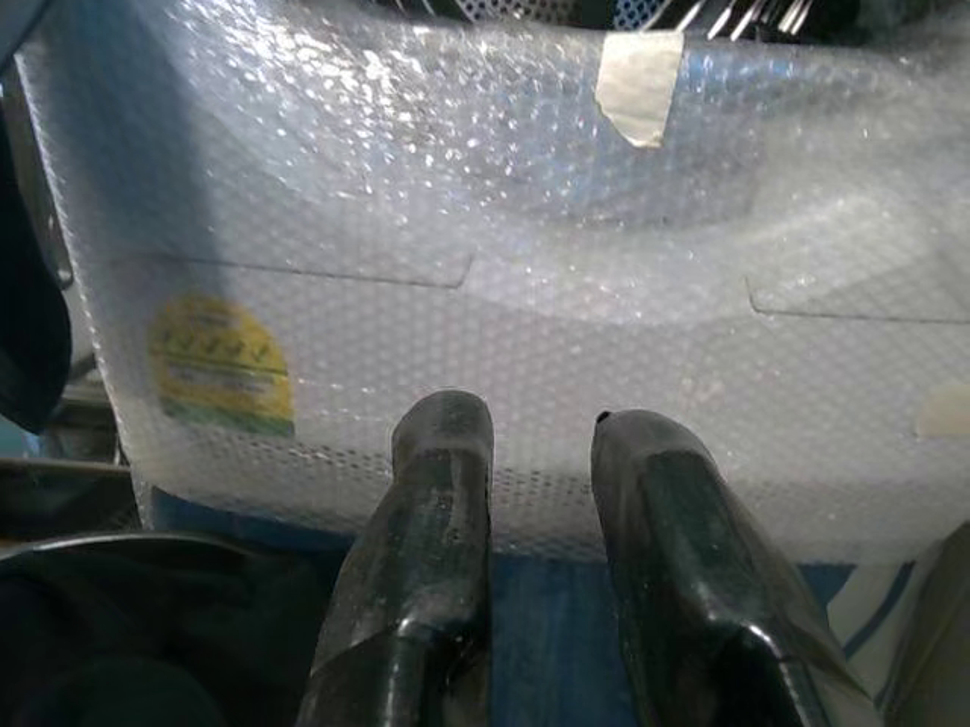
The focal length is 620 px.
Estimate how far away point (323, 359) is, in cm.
31.7
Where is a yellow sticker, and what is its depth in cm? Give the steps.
Location: (217, 362)
Endpoints: (150, 351), (287, 374)
Span in pixels = √((287 − 150)² + (374 − 351)²) = 139 px
Physical span ≈ 7.7 cm
Depth = focal length × physical span / span in pixels = 620 × 7.7 / 139 = 34.3 cm
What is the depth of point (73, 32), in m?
0.259
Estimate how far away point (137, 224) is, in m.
0.295
